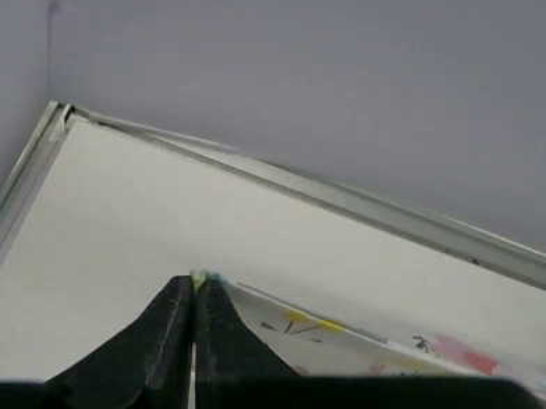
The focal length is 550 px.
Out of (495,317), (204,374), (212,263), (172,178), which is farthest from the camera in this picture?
(495,317)

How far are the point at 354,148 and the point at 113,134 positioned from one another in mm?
262

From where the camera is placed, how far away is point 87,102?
23.59 inches

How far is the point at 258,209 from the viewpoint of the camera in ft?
1.980

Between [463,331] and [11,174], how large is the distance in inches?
20.00

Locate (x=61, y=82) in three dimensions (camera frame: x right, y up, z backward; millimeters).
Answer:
(-230, 133, -578)

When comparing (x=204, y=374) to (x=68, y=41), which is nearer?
(x=204, y=374)

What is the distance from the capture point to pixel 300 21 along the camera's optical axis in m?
0.461

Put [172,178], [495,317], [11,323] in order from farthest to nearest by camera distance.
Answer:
[495,317] > [172,178] > [11,323]

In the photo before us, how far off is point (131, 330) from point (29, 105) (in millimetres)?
503

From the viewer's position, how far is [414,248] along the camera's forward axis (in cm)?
64.4

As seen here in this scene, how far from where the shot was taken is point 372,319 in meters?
0.580

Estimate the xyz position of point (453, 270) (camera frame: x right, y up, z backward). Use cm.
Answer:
(20.6, -7.7, -64.6)

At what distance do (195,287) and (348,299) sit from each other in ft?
1.513

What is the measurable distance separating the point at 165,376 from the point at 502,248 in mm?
665

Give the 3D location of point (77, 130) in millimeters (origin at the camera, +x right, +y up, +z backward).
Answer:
(-215, 82, -582)

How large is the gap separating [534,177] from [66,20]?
0.482 m

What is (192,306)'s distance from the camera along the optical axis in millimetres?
127

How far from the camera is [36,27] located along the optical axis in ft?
1.585

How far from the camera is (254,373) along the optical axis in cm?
8.1

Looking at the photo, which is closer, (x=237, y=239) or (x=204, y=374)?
(x=204, y=374)

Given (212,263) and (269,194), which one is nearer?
(212,263)

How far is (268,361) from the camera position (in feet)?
0.289
